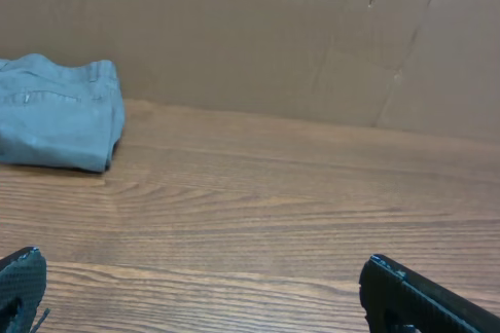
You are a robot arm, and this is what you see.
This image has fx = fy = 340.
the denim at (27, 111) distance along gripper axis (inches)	13.0
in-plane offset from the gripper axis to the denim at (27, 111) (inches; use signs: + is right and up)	(-9.0, -2.8)
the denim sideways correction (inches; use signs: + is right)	-9.0
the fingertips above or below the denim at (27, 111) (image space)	below
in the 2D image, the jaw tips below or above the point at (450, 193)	below
